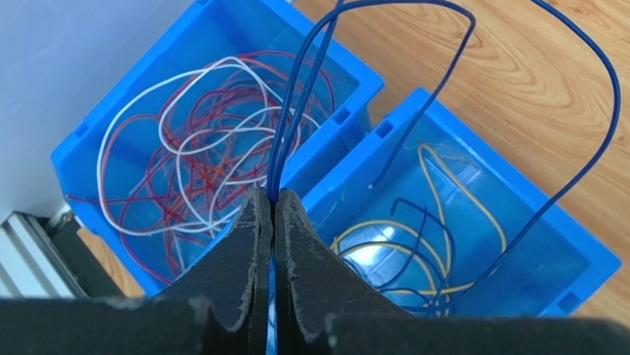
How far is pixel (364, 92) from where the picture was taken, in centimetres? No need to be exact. That's 35 centimetres.
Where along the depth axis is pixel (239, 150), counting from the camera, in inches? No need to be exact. Depth: 19 inches.
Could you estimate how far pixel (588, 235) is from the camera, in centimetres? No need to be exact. Depth: 31 centimetres.
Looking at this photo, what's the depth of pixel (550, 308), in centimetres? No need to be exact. Approximately 30 centimetres.
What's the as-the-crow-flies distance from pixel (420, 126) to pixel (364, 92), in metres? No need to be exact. Roughly 0.05 metres in a straight line.
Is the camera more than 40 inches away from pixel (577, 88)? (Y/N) N
